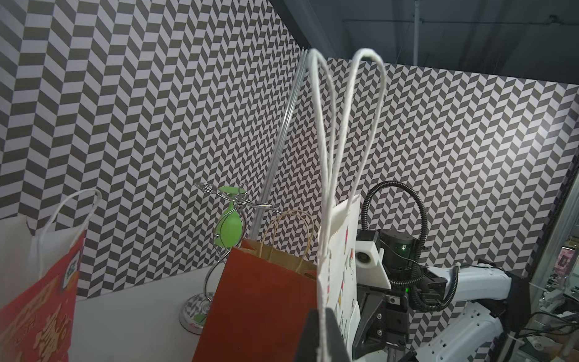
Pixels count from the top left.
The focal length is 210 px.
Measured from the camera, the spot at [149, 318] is 20.7 inches away.
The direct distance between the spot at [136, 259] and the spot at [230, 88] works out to 21.4 inches.
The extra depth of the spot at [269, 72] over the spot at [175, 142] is 8.2 inches.
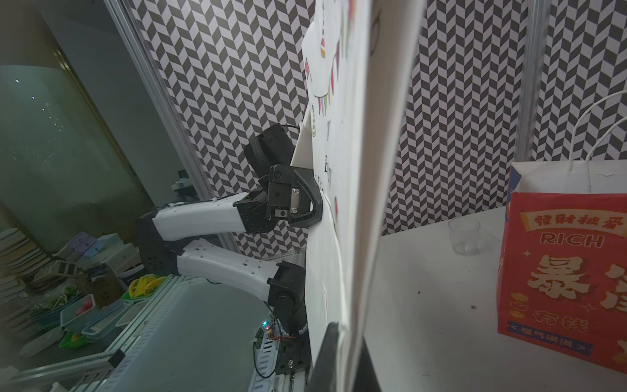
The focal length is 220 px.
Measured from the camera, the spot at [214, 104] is 23.8 inches away.
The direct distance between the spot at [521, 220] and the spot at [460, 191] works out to 19.1 inches.
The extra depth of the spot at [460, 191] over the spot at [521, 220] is 17.6 inches.
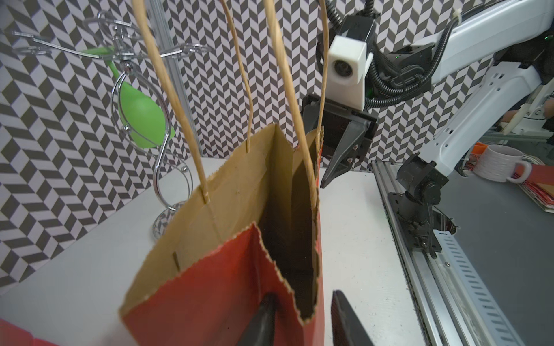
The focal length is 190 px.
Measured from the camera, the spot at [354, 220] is 19.0 inches away.
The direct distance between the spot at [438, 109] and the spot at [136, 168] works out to 36.6 inches.
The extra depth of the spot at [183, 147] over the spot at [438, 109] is 4.2 inches.
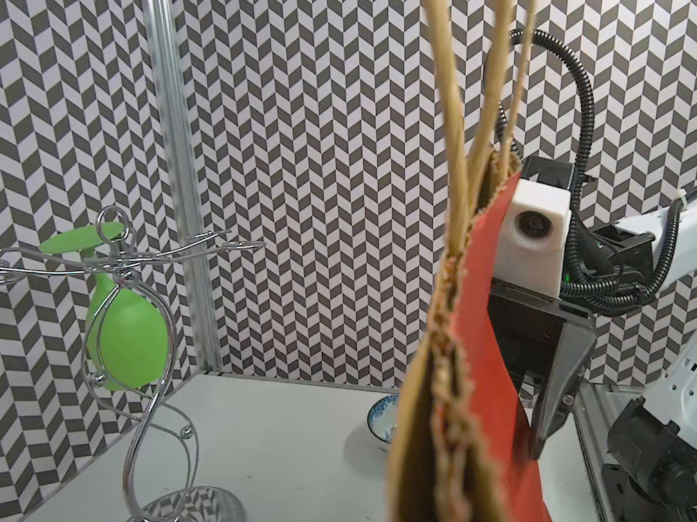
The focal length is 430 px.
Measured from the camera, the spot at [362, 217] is 30.3 inches away.
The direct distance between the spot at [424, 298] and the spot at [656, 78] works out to 19.5 inches.
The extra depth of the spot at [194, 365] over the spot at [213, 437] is 7.8 inches.
